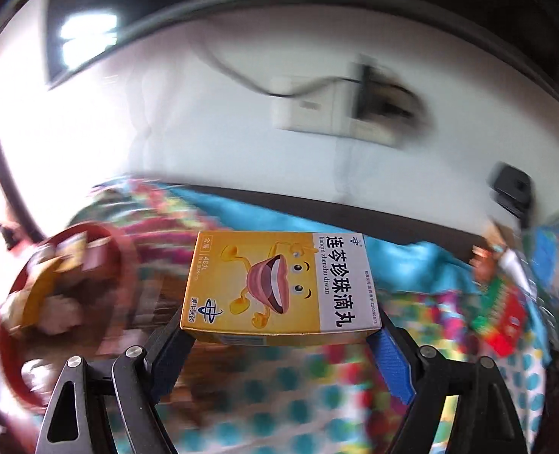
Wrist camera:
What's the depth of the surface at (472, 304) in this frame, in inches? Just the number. 8.5
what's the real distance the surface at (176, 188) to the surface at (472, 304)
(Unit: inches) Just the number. 19.3
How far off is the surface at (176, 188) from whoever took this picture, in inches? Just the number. 14.7
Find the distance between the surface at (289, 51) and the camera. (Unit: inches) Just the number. 10.0
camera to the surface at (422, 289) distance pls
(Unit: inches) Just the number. 9.2
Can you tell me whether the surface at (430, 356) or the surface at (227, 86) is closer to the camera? surface at (430, 356)
